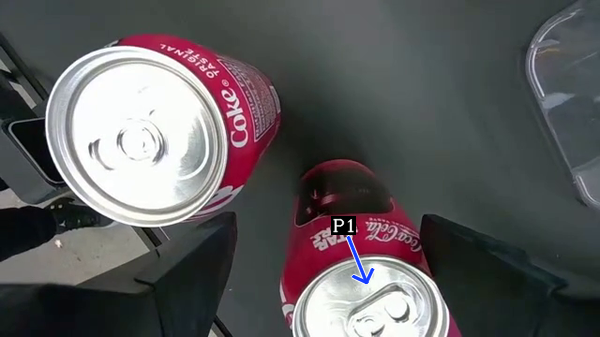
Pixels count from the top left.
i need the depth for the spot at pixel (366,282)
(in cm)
10.5 cm

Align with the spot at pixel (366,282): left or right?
right

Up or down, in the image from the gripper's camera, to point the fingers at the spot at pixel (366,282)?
down

